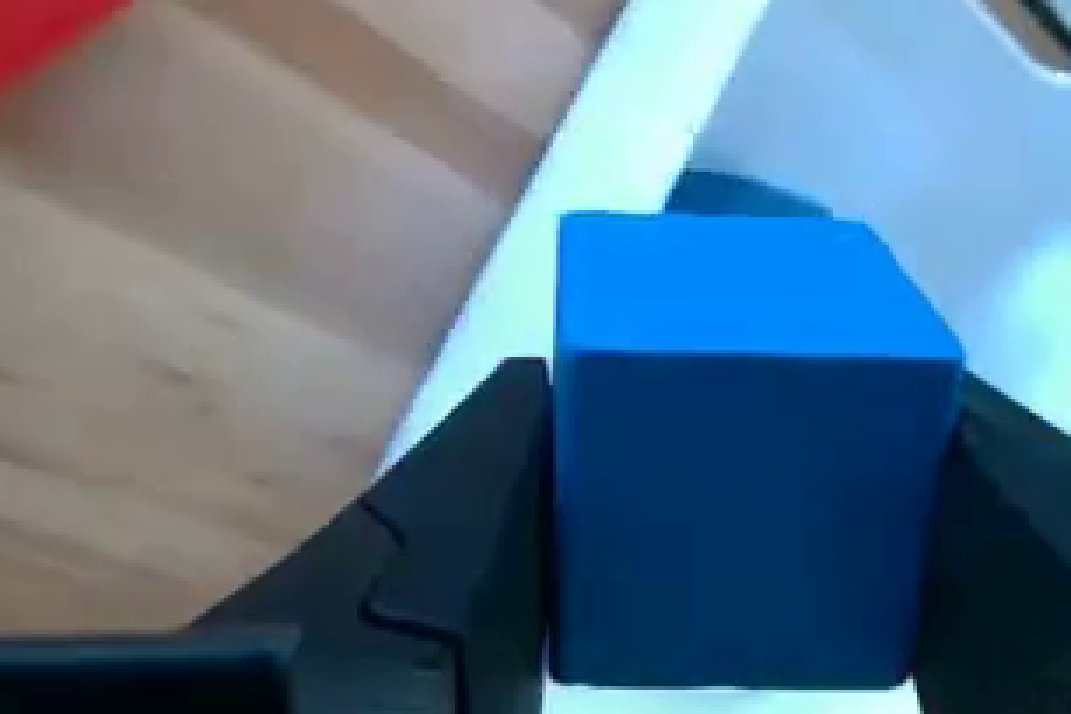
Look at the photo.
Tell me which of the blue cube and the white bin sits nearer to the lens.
The blue cube
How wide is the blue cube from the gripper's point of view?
0.029 m
